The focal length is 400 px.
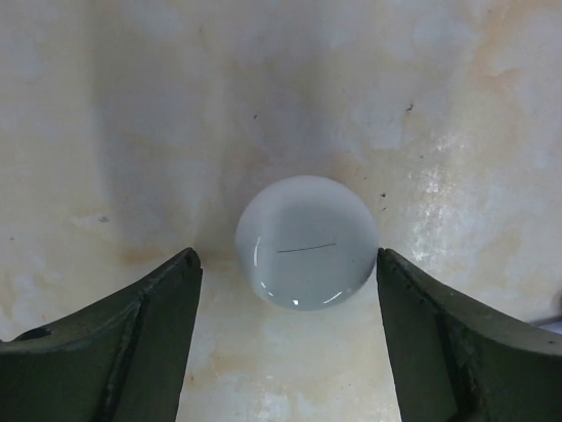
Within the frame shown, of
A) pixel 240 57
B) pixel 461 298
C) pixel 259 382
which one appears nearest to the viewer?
pixel 461 298

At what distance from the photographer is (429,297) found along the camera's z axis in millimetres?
98

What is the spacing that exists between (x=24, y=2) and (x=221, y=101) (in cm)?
6.8

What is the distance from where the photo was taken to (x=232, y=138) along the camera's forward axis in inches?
5.48

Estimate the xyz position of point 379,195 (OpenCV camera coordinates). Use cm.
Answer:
(3.6, -0.6, 14.6)

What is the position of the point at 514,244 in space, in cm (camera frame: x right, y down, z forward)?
(9.1, 1.3, 15.3)

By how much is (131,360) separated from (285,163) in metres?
0.082

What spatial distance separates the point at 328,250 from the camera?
0.131m

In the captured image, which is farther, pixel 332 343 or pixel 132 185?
pixel 332 343

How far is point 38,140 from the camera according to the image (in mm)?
139

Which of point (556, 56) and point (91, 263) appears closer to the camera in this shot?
point (556, 56)

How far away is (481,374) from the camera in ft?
0.226

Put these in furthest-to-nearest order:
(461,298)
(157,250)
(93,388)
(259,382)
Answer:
(259,382)
(157,250)
(461,298)
(93,388)

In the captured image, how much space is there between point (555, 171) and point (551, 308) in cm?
5.9

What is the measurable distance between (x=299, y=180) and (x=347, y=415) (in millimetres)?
116

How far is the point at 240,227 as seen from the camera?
13.6 cm

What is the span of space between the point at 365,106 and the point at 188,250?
0.079m

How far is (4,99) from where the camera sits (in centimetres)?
13.4

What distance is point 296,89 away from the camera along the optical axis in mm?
134

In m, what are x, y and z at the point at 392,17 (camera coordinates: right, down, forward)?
(0.036, -0.062, 0.127)

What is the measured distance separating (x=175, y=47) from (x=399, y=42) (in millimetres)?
73

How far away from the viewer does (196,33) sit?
0.128m
